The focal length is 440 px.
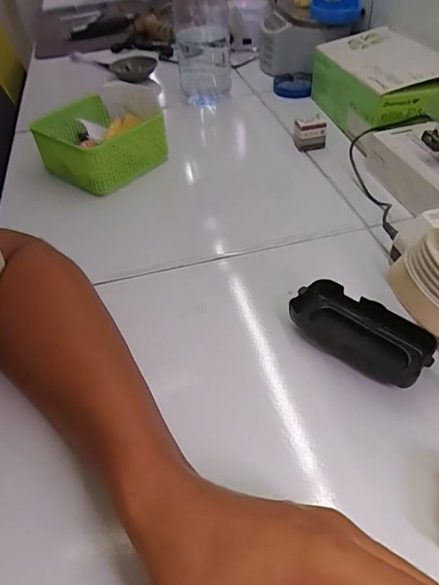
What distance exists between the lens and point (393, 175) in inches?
21.16

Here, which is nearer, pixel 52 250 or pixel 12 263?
pixel 12 263

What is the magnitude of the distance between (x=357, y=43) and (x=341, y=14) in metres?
0.137

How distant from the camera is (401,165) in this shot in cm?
52.4

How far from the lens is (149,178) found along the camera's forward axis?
1.929ft

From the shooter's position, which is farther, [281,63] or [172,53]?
[172,53]

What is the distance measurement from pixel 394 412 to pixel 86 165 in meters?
0.426

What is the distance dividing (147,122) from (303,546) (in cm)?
50.6

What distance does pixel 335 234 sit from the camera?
1.515 feet

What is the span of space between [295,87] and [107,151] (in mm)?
428

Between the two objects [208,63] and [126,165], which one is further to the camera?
[208,63]

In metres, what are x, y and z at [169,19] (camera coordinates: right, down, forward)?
(-0.120, -0.655, 1.045)

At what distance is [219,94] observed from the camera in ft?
2.471

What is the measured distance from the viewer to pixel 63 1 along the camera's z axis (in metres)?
1.707

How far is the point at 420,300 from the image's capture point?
222 millimetres

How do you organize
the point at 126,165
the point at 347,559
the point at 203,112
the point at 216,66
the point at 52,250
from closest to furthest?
the point at 347,559, the point at 52,250, the point at 126,165, the point at 216,66, the point at 203,112

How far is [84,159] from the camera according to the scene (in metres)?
0.514

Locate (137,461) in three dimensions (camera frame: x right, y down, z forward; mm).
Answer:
(-44, 90, 233)

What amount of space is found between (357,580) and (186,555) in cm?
7.2

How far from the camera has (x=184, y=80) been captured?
0.749 meters

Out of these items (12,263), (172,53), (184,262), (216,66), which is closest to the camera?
(12,263)

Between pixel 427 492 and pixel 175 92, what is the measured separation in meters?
0.731

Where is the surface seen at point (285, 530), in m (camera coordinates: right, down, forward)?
(0.030, 0.107, 0.196)
